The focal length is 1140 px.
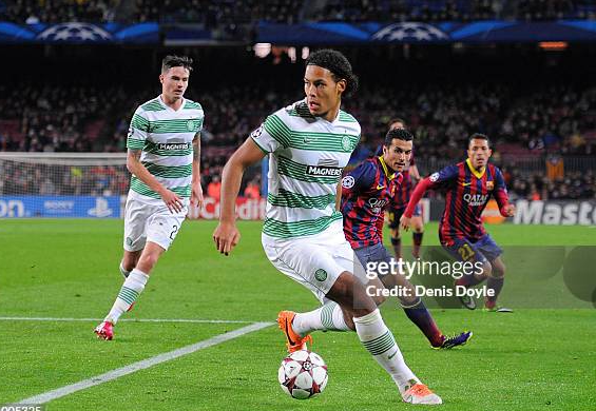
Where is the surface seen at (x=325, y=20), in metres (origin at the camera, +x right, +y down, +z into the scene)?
(0.99, -6.69, 41.15)

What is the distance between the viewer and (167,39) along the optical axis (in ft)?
134

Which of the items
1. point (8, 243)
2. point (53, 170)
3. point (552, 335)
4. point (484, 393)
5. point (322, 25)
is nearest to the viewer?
point (484, 393)

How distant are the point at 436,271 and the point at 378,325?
604cm

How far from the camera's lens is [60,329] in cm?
1020

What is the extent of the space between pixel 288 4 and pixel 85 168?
12.2m

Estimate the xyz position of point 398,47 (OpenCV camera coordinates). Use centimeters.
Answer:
(395, -621, 4487)

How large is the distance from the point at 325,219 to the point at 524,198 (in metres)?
28.2

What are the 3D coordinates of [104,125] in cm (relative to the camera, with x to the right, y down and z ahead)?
(-741, -306, 4373)

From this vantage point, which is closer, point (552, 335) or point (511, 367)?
point (511, 367)

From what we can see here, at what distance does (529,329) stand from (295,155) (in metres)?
5.03

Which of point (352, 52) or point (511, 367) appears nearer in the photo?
point (511, 367)

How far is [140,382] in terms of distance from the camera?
23.9ft

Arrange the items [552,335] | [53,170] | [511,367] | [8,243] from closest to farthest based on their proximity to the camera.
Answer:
[511,367] → [552,335] → [8,243] → [53,170]

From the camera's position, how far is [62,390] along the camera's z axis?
6.87 meters

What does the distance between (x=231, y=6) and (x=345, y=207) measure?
110 ft

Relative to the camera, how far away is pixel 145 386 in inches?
280

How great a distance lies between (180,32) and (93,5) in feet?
13.1

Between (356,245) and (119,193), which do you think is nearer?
(356,245)

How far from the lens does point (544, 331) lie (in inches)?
423

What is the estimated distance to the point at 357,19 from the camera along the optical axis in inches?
1602

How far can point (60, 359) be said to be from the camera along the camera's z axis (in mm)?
8233

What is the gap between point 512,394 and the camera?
7.04 meters
